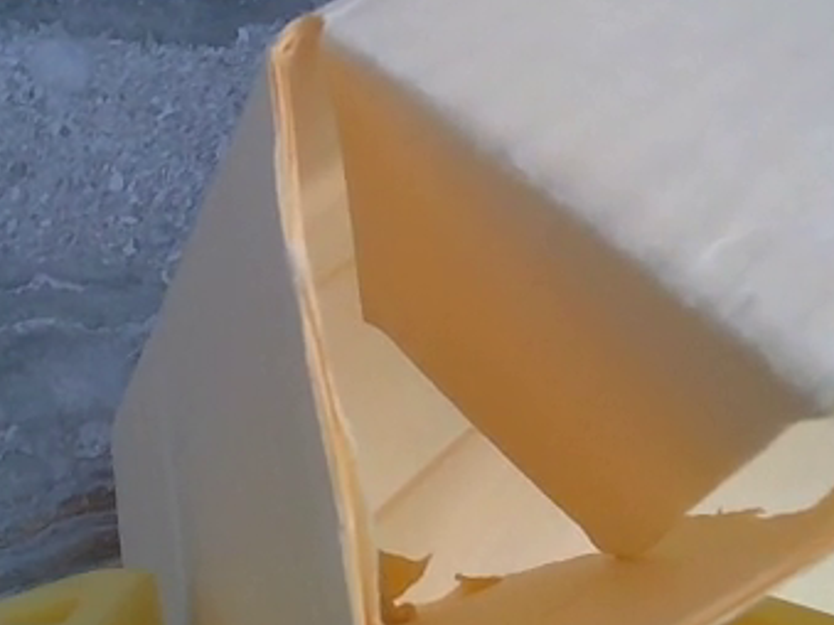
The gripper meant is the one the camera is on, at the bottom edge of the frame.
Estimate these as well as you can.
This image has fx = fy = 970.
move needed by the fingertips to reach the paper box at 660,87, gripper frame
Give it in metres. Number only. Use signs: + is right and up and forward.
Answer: [0.016, 0.055, -0.010]
